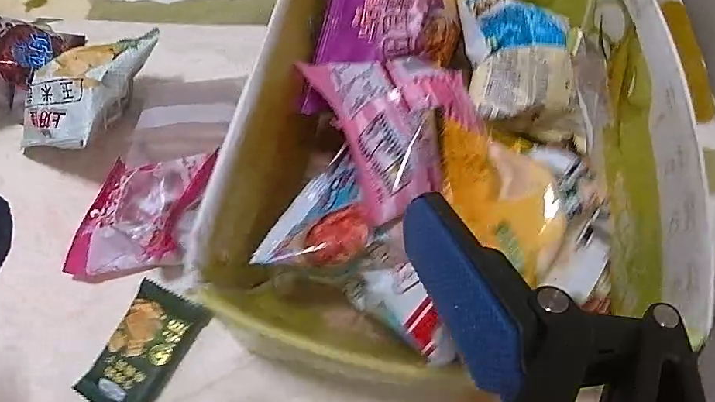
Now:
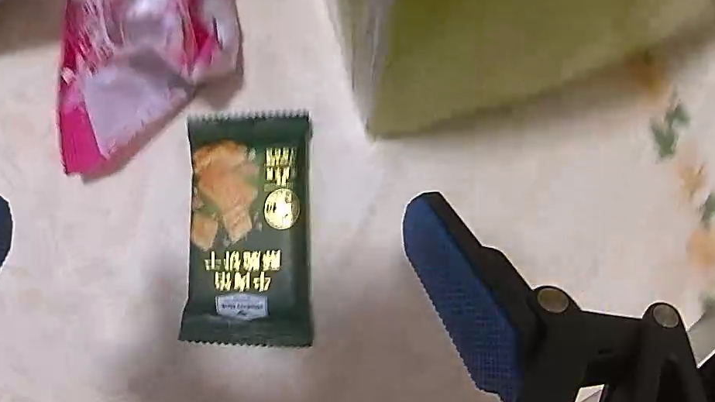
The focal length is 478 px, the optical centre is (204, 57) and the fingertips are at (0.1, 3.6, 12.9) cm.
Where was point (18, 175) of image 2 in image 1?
[40, 255]
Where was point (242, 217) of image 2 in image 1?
[138, 346]
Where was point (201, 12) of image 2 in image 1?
[174, 226]
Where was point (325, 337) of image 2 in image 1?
out of view
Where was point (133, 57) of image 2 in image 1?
[123, 232]
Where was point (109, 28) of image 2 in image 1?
[120, 206]
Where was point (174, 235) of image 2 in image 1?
[101, 335]
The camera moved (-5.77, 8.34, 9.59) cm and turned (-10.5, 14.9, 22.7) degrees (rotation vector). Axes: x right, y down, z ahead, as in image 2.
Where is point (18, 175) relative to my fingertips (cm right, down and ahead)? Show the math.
Match in image 1: (40, 255)
Lens distortion: too large to triangulate
Depth ≈ 20.4 cm
Right of the camera ≈ -8.6 cm
Down from the camera ≈ 5.4 cm
Offset = (right, down, depth) - fingertips = (-8.6, 5.4, 20.4) - (0.1, 3.6, 12.9) = (-8.7, 1.8, 7.5) cm
Between the fingers? no
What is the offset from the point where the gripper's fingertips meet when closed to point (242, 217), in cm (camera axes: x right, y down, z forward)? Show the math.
Match in image 1: (138, 346)
Lens distortion: too large to triangulate
Depth ≈ 17.3 cm
Right of the camera ≈ 1.4 cm
Down from the camera ≈ 6.1 cm
Offset = (right, down, depth) - fingertips = (1.4, 6.1, 17.3) - (0.1, 3.6, 12.9) = (1.3, 2.5, 4.4) cm
Between the fingers? no
